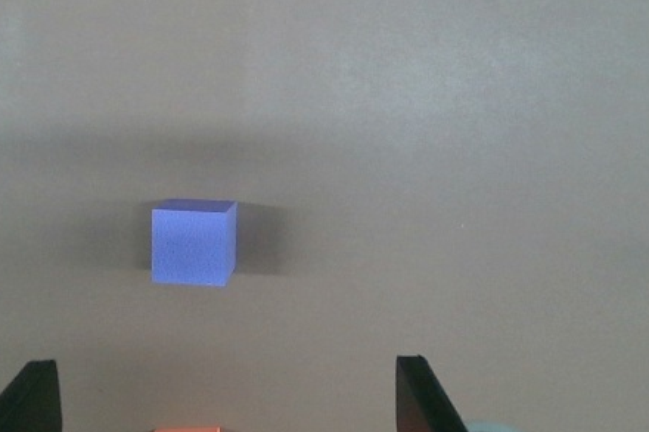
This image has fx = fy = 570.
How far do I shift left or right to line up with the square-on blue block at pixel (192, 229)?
2 inches to the left.
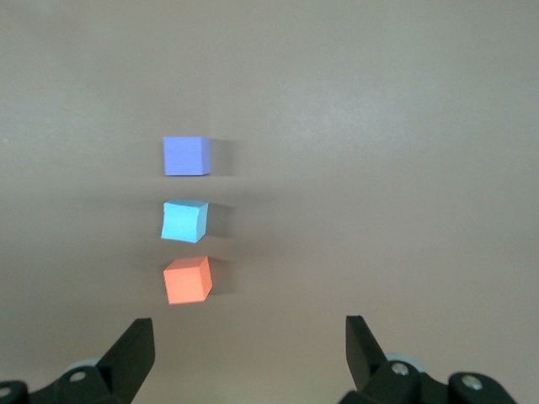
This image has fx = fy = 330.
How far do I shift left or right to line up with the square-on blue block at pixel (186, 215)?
5 inches to the left.
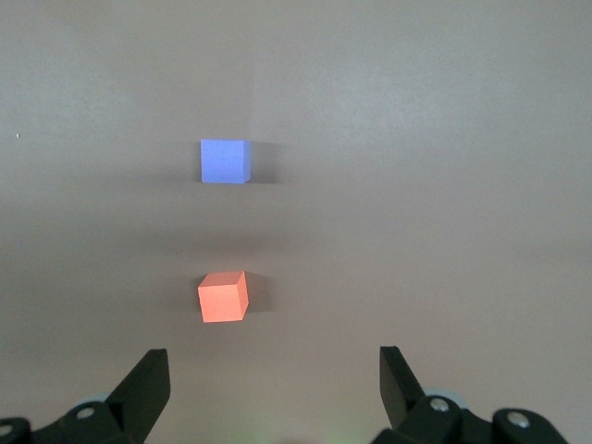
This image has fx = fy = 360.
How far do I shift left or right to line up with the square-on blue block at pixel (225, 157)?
3 inches to the left.
